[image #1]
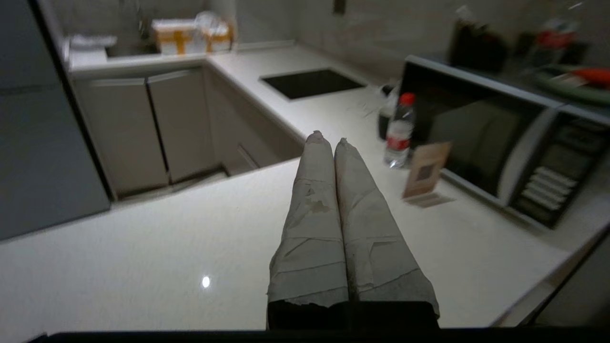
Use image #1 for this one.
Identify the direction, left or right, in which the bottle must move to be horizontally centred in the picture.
left
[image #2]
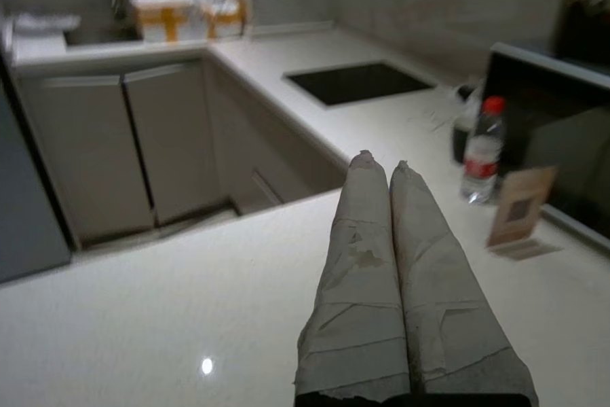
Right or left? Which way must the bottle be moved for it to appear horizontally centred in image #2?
left
